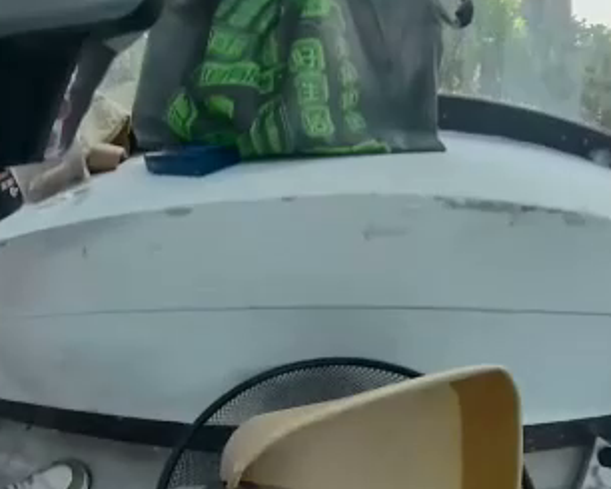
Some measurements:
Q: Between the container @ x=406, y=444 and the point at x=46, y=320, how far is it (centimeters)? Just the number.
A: 34.0
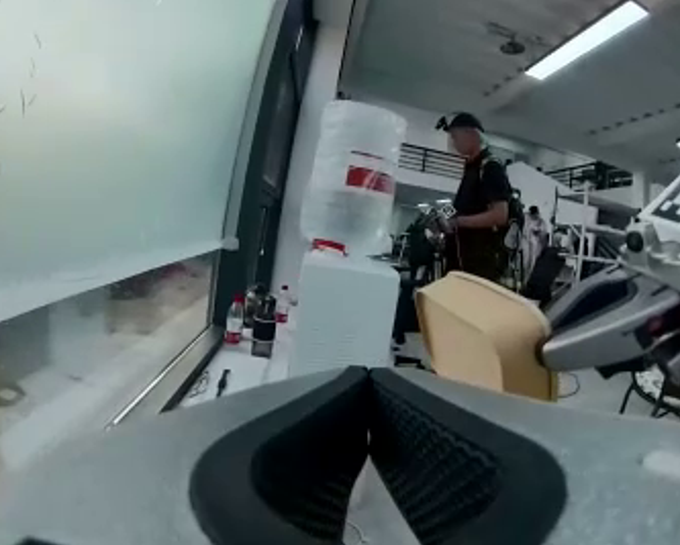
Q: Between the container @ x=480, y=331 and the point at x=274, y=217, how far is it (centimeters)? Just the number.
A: 221.8
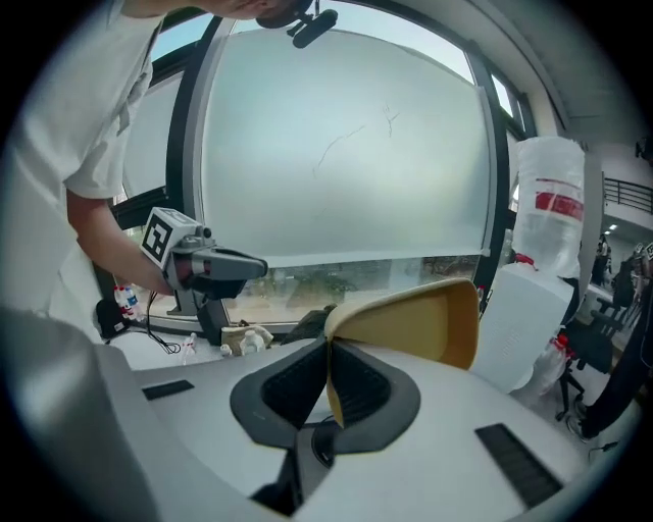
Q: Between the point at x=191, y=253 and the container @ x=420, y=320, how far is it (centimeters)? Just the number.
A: 29.7
